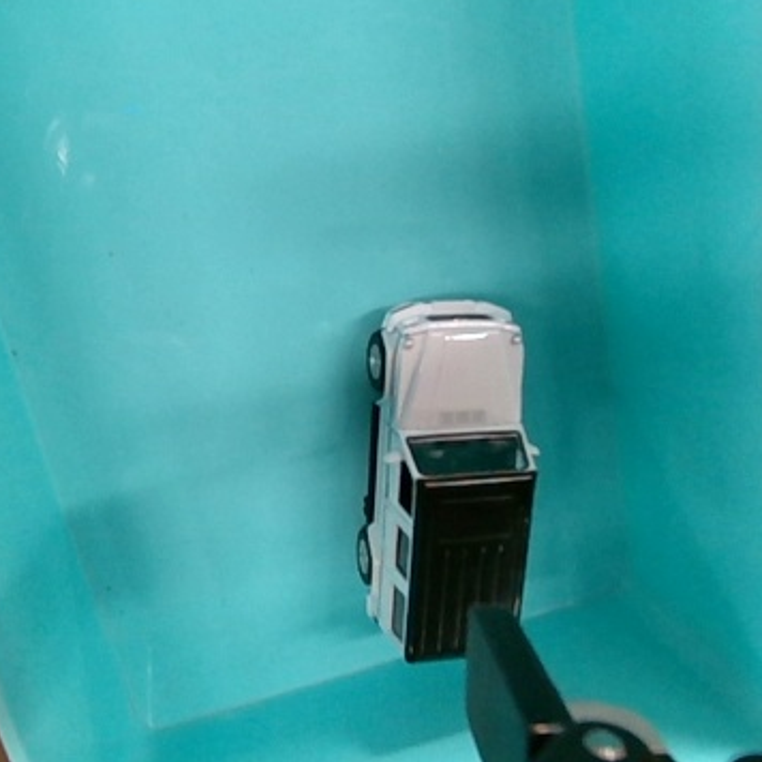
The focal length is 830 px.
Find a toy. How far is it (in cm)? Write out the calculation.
Position in the image: (450, 456)
Edges: (440, 655), (457, 300)
Size in the image = √((457 − 440)² + (655 − 300)²) = 355 px
Actual size ≈ 12.4 cm
Depth = focal length × actual size ÷ size in the image = 830 × 12.4 ÷ 355 = 29.0 cm
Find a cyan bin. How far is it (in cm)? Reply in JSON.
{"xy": [133, 95], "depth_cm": 27.1}
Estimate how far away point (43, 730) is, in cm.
24.4
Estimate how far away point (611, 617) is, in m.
0.345
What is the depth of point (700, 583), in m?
0.296
